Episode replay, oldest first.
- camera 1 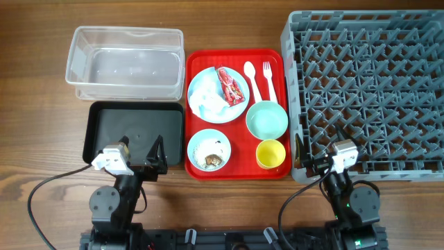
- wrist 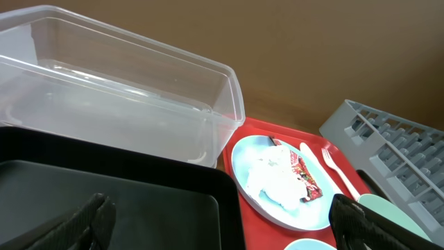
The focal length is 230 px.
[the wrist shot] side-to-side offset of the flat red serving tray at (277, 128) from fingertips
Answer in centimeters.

12.0 cm to the right

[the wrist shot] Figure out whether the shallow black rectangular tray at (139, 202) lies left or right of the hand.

left

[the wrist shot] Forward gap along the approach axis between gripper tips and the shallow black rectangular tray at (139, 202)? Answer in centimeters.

12.2 cm

